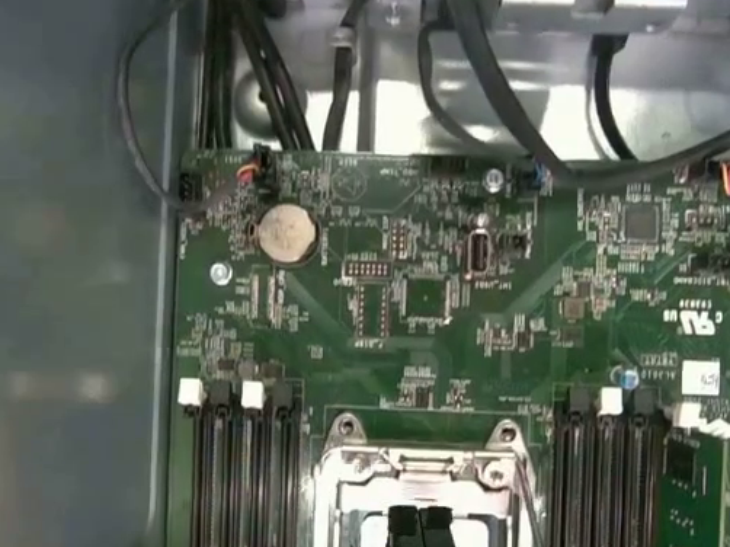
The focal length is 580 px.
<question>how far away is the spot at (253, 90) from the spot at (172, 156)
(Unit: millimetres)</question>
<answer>Just about 43 mm.</answer>
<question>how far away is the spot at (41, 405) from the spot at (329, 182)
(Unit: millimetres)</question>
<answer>Just about 114 mm.</answer>
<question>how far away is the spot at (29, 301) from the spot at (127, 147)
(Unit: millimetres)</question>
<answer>Just about 64 mm.</answer>
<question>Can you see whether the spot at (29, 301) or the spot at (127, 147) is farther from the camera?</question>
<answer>The spot at (127, 147), I'd say.</answer>
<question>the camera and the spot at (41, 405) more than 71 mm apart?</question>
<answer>Yes.</answer>
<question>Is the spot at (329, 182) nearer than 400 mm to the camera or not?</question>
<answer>Yes.</answer>
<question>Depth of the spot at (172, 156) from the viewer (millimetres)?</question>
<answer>The spot at (172, 156) sits about 205 mm away.</answer>
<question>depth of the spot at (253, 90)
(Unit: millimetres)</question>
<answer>I'd estimate 226 mm.</answer>
